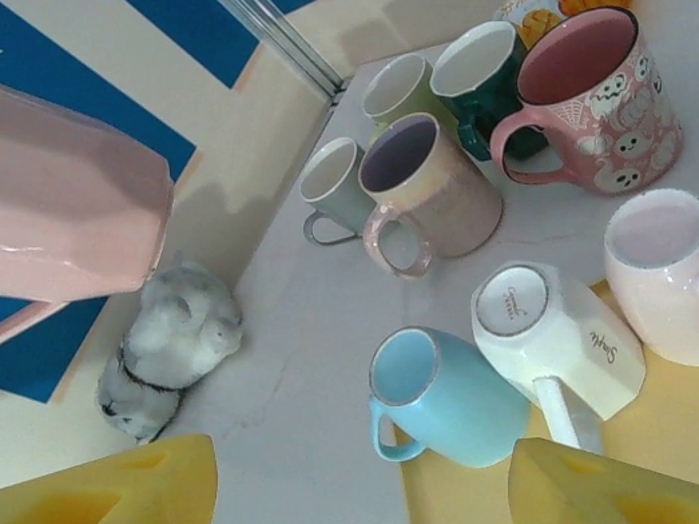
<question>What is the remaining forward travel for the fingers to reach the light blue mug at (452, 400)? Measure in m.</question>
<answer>0.195 m from the fingertips.</answer>
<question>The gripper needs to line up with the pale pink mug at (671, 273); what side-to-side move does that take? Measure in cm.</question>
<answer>15.9 cm right.</answer>
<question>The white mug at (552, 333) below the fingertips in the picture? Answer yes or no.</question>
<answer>No.</answer>
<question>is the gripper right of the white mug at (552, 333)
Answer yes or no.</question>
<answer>No.</answer>
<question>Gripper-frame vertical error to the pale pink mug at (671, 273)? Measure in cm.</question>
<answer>It's 4.9 cm down.</answer>
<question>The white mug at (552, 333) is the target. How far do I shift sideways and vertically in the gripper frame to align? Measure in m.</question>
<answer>The gripper should go 0.106 m right and 0.088 m down.</answer>
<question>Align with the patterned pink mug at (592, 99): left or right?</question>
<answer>From what I can see, right.</answer>
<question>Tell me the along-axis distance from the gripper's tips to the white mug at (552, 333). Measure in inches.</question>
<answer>7.0 in.</answer>
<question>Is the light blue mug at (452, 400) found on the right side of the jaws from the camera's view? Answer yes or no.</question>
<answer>Yes.</answer>
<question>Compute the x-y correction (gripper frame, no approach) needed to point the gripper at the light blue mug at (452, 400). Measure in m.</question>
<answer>Shift 0.059 m right and 0.151 m down.</answer>
